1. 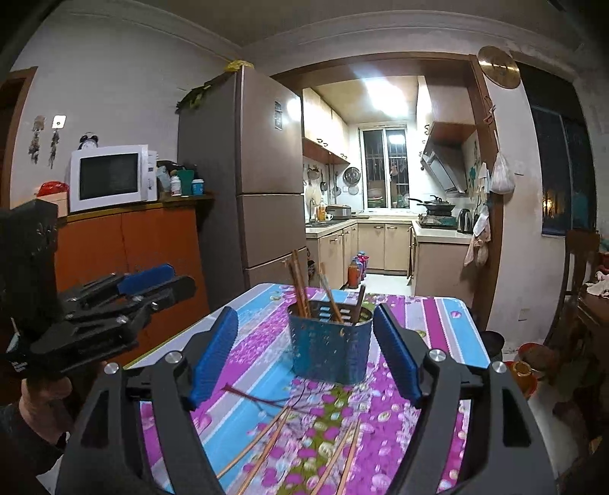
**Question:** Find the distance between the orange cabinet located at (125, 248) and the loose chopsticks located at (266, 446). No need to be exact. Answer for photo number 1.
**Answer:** 34 inches

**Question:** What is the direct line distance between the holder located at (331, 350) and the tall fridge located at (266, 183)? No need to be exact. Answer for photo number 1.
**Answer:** 38 inches

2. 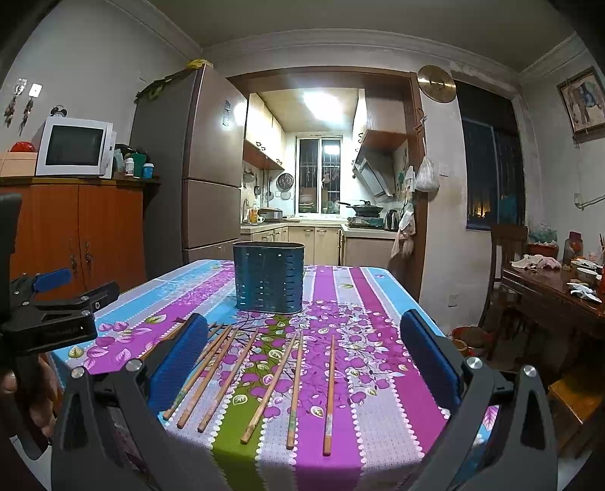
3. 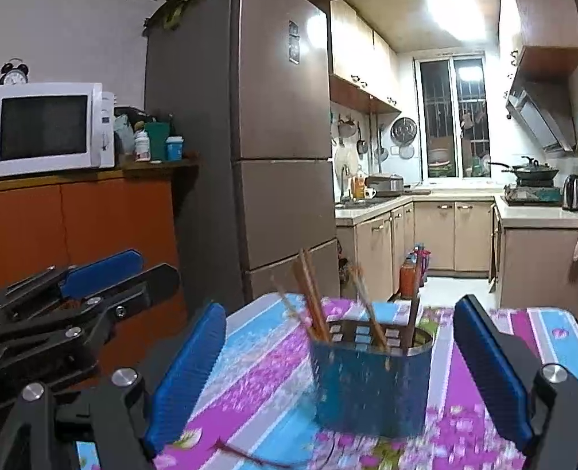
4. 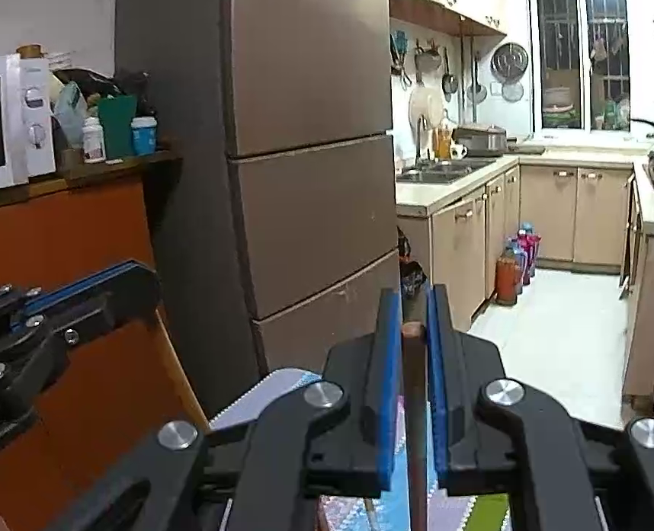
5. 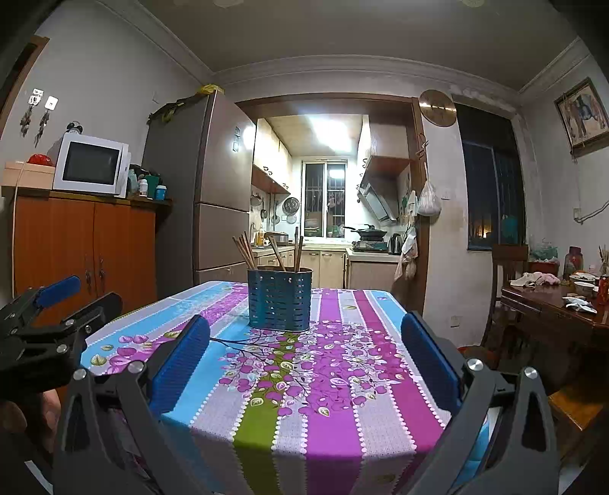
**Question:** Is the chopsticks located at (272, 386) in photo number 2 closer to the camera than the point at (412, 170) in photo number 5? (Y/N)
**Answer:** Y

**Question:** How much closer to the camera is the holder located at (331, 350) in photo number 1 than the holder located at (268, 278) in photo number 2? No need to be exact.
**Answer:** 4 inches

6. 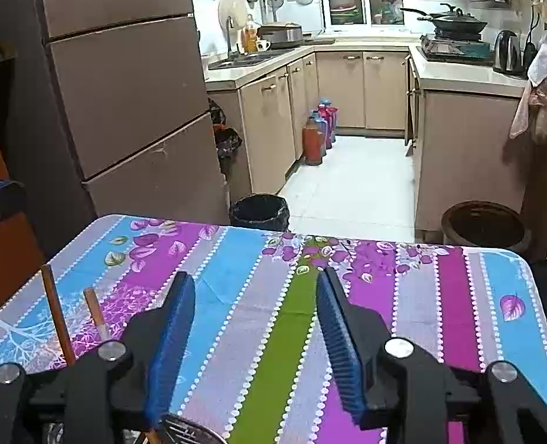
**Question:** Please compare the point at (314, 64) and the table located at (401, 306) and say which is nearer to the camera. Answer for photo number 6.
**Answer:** the table located at (401, 306)

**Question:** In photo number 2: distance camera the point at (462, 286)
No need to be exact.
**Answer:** 59 inches

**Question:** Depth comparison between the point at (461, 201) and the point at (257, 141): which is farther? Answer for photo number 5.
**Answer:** the point at (257, 141)

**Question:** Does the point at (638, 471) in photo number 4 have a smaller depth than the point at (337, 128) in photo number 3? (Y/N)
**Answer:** Y

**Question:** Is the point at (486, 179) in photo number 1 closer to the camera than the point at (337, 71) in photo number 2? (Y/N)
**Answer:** Y

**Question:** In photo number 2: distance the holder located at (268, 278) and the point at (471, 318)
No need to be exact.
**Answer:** 76 inches

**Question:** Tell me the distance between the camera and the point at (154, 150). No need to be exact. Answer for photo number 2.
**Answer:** 42 inches

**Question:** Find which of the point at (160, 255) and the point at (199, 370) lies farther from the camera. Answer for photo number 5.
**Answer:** the point at (160, 255)

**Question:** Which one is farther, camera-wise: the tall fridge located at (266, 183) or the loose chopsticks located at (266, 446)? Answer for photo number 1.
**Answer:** the tall fridge

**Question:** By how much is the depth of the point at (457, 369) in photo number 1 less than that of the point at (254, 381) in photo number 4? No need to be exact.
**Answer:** 41 inches

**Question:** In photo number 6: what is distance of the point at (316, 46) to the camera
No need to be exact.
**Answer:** 105 inches

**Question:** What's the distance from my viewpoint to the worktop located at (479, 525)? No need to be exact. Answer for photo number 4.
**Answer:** 19 inches

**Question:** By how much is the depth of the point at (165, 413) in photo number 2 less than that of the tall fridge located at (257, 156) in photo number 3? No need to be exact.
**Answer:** 37 inches

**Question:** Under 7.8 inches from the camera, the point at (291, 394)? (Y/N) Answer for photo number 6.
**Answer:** N

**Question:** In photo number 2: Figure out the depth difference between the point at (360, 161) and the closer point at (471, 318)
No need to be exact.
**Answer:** 43 inches

